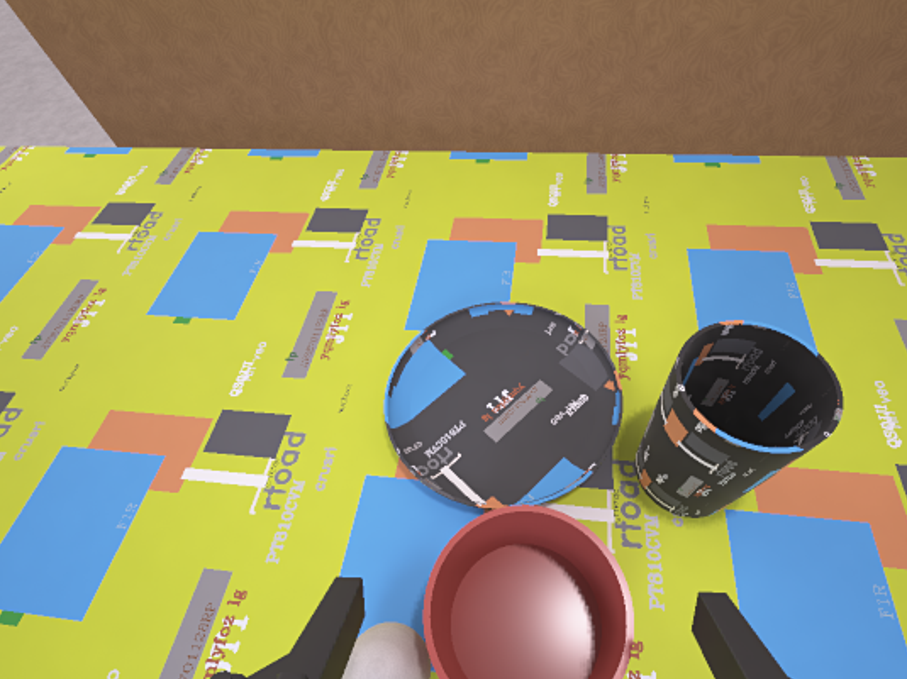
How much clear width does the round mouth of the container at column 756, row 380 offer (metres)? 0.064
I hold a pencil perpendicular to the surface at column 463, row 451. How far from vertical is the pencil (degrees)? 0
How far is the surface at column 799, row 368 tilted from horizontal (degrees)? 89
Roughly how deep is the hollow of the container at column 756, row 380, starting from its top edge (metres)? 0.101
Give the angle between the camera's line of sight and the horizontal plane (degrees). 52
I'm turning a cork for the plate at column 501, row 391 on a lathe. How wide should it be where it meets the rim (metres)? 0.156
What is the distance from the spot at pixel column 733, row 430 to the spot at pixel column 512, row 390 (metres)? 0.141
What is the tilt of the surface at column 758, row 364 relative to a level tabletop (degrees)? 88
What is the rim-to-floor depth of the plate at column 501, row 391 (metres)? 0.013
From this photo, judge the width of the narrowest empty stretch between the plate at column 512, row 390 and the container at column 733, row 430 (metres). 0.014
